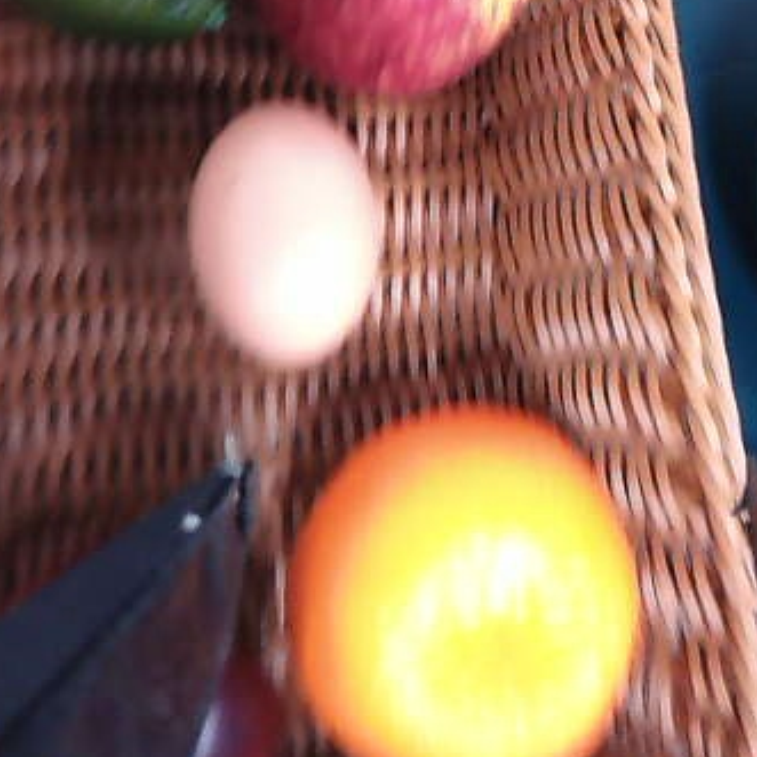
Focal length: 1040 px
<question>Looking at the picture, what's the actual width of the pale pinkish egg located at x=284, y=204 (centimetres)? No need to be exact.</question>
<answer>Approx. 4 centimetres.</answer>
<question>wondering how long the pale pinkish egg located at x=284, y=204 is
Give it in centimetres. No need to be exact.</question>
<answer>Approx. 6 centimetres.</answer>
<question>At what distance from the camera does the pale pinkish egg located at x=284, y=204 appear (centimetres)? No need to be exact.</question>
<answer>Approx. 23 centimetres.</answer>
<question>how far is the pale pinkish egg located at x=284, y=204 from the orange located at x=463, y=593 in real life
Give it in centimetres. No need to be exact.</question>
<answer>Approx. 9 centimetres.</answer>
